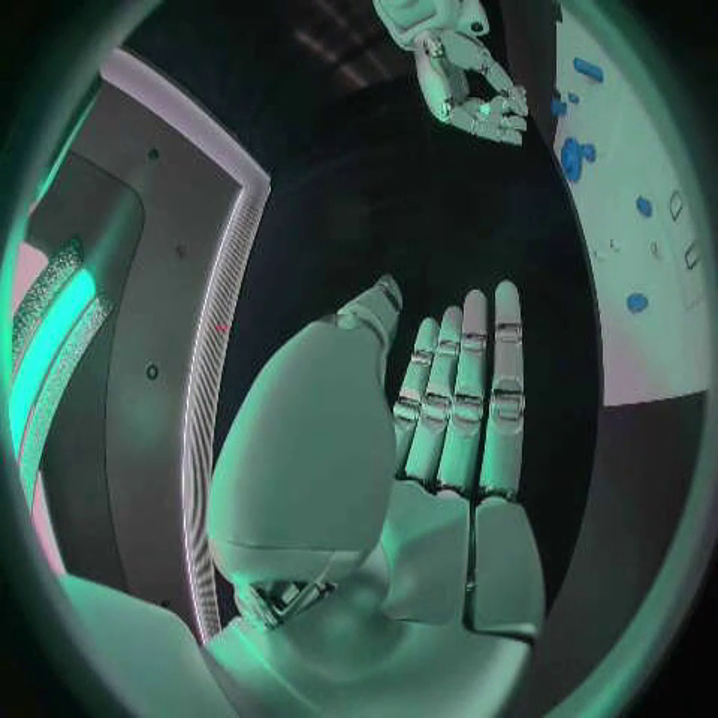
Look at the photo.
what depth is pixel column 238, row 214 at Answer: 1311 mm
what depth is pixel column 241, row 298 at Answer: 1249 mm
what depth is pixel column 395, row 186 at Answer: 865 mm
what depth is pixel column 403, row 172 at Answer: 863 mm
